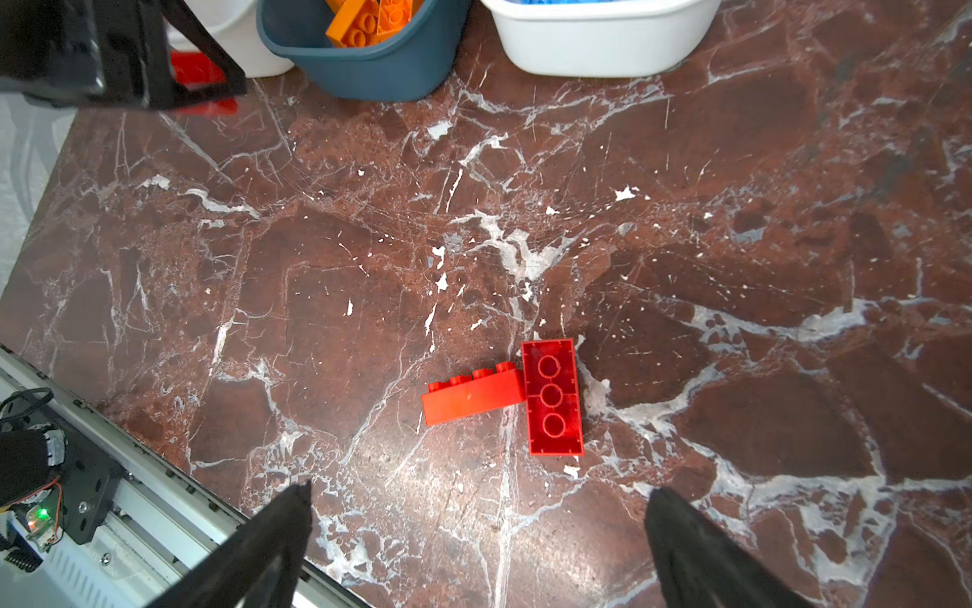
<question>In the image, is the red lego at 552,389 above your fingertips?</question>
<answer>Yes.</answer>
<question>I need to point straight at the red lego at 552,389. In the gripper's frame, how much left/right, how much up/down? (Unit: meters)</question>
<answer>The alignment correction needed for the red lego at 552,389 in the gripper's frame is 0.051 meters to the right and 0.050 meters down.</answer>
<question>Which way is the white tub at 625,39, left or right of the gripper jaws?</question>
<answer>I'm going with right.</answer>
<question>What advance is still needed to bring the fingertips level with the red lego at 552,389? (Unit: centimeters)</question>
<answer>Looks like 10.4 centimeters.</answer>
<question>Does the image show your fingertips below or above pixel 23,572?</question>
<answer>In the image, the fingertips are above pixel 23,572.</answer>
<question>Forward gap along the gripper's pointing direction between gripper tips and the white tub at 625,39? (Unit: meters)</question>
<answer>The white tub at 625,39: 0.192 meters.</answer>
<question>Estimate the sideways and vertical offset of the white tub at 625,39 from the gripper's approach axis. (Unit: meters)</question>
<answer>Move 0.097 meters to the right and 0.129 meters up.</answer>
